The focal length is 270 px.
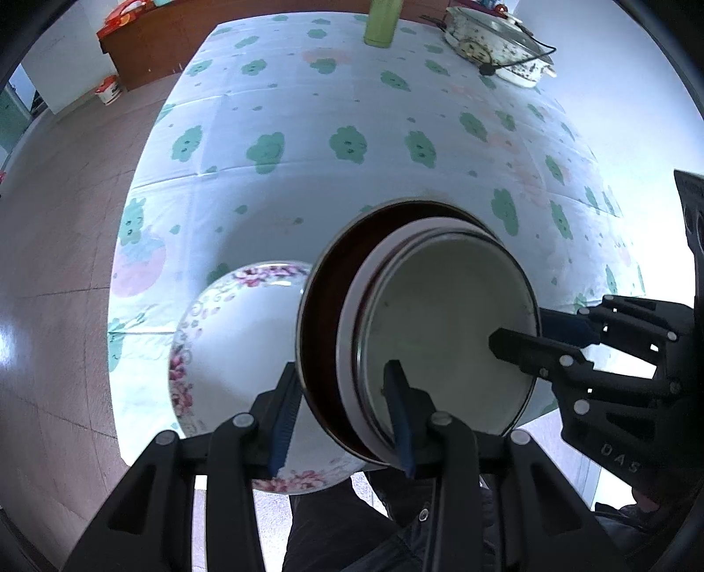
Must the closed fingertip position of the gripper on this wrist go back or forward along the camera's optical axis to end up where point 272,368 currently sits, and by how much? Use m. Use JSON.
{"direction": "forward", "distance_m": 0.087}

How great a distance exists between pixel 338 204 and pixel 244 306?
0.14 metres

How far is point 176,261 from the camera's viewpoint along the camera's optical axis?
23.8 centimetres

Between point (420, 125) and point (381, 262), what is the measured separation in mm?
326

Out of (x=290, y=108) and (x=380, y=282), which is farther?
(x=290, y=108)

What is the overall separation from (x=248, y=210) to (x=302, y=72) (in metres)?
0.29

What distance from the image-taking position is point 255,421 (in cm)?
7.8

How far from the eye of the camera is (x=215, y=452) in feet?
0.20

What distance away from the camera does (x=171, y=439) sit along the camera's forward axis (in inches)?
2.54

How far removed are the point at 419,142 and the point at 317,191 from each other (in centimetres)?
15.9

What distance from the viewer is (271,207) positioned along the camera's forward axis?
0.850ft

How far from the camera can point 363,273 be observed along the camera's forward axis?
0.320 feet

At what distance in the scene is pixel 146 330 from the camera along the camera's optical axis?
0.22 meters

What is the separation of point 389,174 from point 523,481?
303 millimetres

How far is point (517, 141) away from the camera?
1.094ft

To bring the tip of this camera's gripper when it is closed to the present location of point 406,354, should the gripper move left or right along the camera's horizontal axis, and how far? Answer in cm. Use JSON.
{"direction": "right", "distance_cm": 3.3}

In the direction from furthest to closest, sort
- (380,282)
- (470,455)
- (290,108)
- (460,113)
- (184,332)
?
(460,113) > (290,108) > (184,332) > (380,282) > (470,455)

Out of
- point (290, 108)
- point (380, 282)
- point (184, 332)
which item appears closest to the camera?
point (380, 282)

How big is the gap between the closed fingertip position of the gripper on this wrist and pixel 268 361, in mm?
110

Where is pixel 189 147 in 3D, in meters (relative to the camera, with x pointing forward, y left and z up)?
(0.268, 0.202, 0.201)

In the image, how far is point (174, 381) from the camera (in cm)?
17.1

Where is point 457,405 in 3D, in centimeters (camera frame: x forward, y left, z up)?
(13.4, -6.4, -5.8)

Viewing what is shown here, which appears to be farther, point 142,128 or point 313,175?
point 142,128

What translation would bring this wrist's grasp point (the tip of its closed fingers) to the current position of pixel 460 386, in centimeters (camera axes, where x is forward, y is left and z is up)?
(0.8, -6.6, -1.3)

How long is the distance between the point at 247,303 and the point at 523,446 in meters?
0.21

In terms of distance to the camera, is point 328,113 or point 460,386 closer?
point 460,386

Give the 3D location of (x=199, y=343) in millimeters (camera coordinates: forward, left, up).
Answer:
(195, 118, -34)
